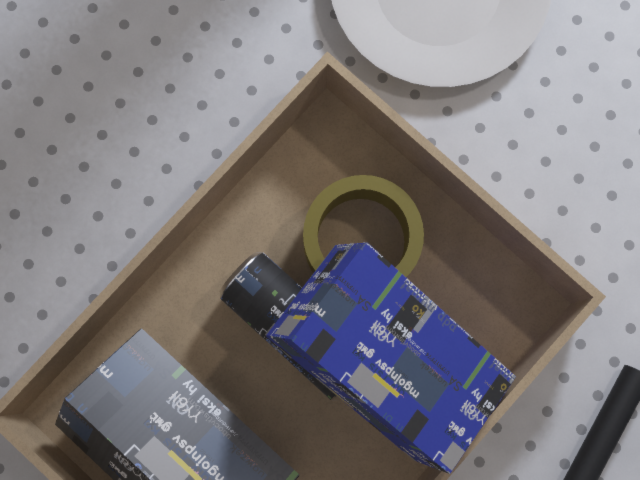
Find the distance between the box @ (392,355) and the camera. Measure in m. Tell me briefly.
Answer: It's 0.770m away.
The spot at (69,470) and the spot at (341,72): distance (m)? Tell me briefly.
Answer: That's roughly 0.393m.
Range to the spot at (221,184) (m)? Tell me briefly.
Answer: Roughly 0.848m from the viewpoint.
